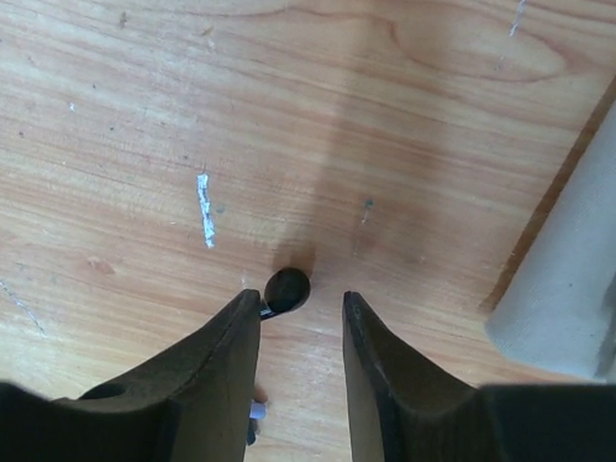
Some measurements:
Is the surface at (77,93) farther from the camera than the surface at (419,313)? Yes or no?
no

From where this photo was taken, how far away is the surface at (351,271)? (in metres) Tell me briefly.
About 0.158 metres from the camera.

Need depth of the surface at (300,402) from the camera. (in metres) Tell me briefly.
The camera is 0.194 metres from the surface at (300,402).

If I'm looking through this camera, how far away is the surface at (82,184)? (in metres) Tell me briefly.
The camera is 0.153 metres from the surface at (82,184).

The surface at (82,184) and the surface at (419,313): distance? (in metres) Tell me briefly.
Just about 0.118 metres.

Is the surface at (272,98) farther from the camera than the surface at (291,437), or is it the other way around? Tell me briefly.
That's the surface at (291,437).

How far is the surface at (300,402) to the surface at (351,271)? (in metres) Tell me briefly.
Roughly 0.069 metres in a straight line.

